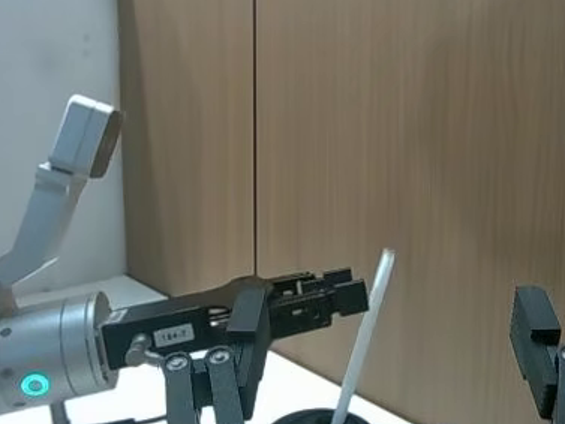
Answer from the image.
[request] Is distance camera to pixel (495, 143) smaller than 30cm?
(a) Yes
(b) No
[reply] (b)
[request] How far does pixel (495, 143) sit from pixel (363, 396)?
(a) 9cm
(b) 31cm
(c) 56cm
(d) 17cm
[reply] (b)
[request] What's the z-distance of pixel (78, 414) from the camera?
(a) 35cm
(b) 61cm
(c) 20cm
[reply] (b)
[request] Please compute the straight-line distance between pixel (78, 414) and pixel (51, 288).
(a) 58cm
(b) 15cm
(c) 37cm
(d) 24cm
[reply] (c)
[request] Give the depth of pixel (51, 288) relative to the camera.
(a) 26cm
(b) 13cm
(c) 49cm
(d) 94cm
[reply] (d)
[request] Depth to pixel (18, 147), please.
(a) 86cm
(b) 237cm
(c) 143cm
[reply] (a)
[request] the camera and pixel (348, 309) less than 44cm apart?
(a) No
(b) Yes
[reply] (b)
